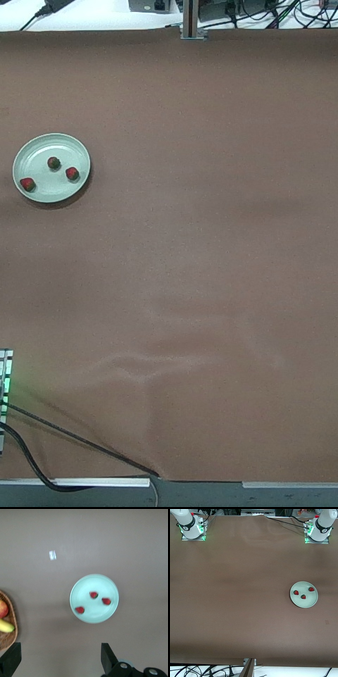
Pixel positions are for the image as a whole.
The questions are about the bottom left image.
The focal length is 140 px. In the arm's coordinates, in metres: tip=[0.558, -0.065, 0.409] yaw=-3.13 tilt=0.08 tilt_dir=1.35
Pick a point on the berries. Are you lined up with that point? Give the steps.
Berries: pixel (80, 610)
Spot straight below the gripper: (69, 593)
Error right in the picture ≈ 0.044 m
Error up in the picture ≈ -0.068 m
Picture right, in the arm's axes = (cos(yaw), sin(yaw)) = (cos(-3.13), sin(-3.13)) = (-1.000, -0.012)
Picture up, in the arm's axes = (-sin(yaw), cos(yaw)) = (0.012, -1.000)
Move = error right × picture right + error up × picture up = 0.044 × (-1.000, -0.012) + (-0.068) × (0.012, -1.000) = (-0.045, 0.067) m
Goal = tip + move = (0.558, -0.065) + (-0.045, 0.067) = (0.513, 0.002) m
Length of the move = √((-0.045)² + 0.067²) = 0.081 m
Lined up (within 0.02 m)? 0.081 ≥ 0.02, so no
